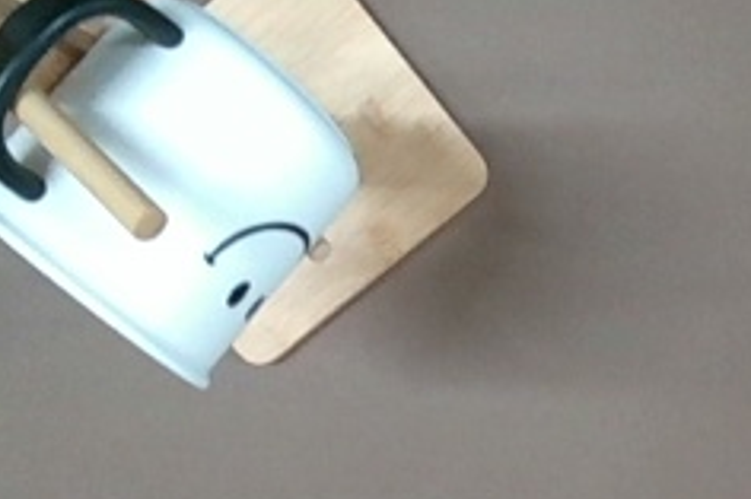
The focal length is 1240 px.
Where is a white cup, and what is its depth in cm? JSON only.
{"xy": [252, 170], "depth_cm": 35.6}
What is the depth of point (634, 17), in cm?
61.6
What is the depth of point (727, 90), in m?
0.615
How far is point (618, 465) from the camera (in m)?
0.635
